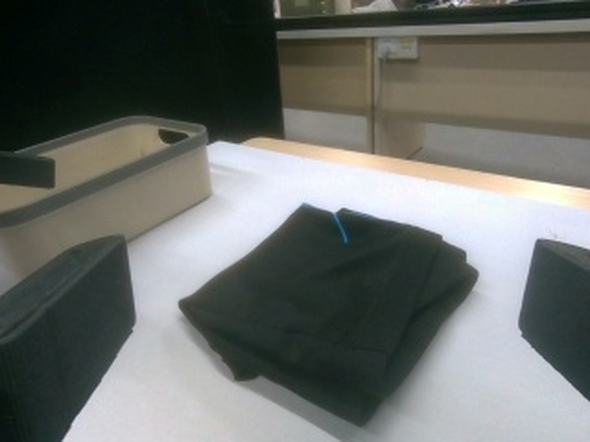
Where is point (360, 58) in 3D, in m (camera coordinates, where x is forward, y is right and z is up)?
(1.750, 0.285, 0.712)

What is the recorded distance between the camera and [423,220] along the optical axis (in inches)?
17.22

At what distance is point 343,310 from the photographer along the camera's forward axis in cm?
28.7

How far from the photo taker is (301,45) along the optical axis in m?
1.879

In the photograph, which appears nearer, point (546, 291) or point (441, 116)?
point (546, 291)

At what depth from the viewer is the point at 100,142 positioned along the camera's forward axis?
1.886ft

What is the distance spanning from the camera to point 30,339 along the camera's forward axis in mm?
58

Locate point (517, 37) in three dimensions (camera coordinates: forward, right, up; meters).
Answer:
(1.385, 0.764, 0.632)

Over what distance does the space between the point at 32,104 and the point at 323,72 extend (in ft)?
4.057

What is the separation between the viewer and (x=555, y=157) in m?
1.947

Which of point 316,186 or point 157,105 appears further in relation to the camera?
point 157,105

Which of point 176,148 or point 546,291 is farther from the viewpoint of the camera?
point 176,148

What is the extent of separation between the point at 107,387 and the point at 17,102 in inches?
43.04

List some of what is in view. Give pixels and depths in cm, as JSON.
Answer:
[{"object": "bin", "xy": [118, 174], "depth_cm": 41.2}, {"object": "garment", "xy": [340, 295], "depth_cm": 30.6}]

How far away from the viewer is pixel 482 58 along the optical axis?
1477 mm

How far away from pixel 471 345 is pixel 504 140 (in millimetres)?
2160

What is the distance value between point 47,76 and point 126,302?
127.4 cm

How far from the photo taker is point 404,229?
1.181ft
